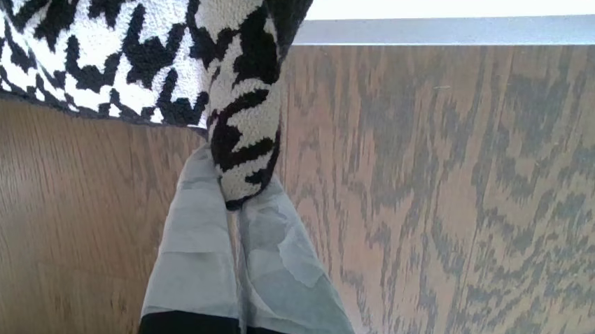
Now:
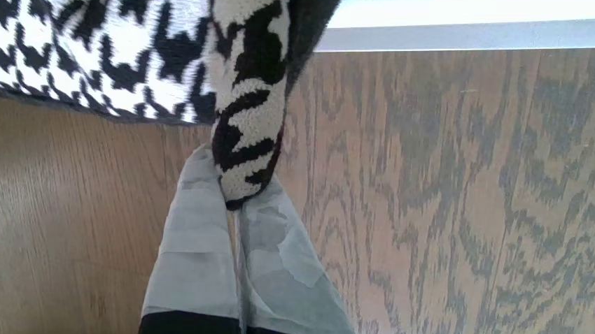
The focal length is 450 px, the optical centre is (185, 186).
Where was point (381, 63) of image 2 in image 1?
[354, 57]
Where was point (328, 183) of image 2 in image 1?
[301, 181]
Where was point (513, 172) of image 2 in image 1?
[485, 170]
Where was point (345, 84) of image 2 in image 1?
[318, 78]
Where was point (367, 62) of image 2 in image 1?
[341, 56]
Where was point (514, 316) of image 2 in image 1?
[484, 314]
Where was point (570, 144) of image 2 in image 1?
[541, 142]
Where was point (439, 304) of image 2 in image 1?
[411, 302]
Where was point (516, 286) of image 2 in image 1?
[487, 284]
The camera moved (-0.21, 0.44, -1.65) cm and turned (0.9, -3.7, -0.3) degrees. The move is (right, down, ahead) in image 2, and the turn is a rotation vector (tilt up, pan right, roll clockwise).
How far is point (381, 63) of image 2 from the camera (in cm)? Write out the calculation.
Match in image 1: (354, 57)
Lens distortion: small
Without the rotation = (354, 57) rotated by (-0.9, 3.7, 0.3) degrees = (388, 62)
Parallax in x = 388 - 381 = 7 px, too small to triangulate
Depth ≈ 30.9 cm
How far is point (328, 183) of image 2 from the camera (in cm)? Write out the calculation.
Match in image 1: (301, 181)
Lens distortion: small
Without the rotation = (301, 181) rotated by (-0.9, 3.7, 0.3) degrees = (333, 189)
Parallax in y = 189 - 183 = 6 px, too small to triangulate
Depth ≈ 35.2 cm
